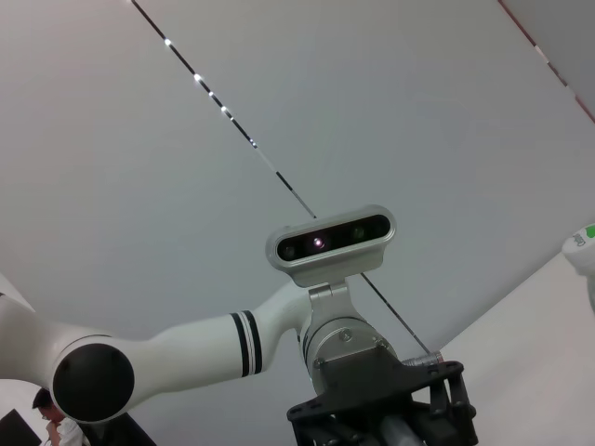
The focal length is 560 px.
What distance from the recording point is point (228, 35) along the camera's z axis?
781 millimetres

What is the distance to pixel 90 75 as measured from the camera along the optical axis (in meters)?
0.769

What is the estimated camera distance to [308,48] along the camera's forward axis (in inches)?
31.10

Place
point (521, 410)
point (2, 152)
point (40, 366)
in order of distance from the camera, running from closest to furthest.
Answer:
1. point (40, 366)
2. point (521, 410)
3. point (2, 152)

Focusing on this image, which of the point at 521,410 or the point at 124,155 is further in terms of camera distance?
the point at 124,155

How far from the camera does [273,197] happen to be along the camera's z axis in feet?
2.647

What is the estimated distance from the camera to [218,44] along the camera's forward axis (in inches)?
30.76

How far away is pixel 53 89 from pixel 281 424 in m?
0.571

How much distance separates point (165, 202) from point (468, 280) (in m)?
0.456

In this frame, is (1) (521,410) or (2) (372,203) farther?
(2) (372,203)

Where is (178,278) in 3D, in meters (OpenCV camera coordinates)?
(-0.179, 0.077, 0.808)

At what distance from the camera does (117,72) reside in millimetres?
770

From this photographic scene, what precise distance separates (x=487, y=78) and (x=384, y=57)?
15.1 centimetres

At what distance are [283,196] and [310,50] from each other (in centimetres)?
20.8

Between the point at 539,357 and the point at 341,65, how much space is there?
0.457 metres

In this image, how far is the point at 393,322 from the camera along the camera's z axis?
84.1cm

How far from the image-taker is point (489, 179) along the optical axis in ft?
2.700

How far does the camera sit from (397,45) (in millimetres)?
796

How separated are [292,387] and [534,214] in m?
0.438

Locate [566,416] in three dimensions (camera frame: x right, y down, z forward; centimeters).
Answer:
(24.2, 17.7, 52.4)

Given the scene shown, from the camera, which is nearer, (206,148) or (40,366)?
(40,366)

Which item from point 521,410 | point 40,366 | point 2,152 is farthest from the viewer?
point 2,152

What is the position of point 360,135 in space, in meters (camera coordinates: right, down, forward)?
(0.081, -0.128, 0.808)
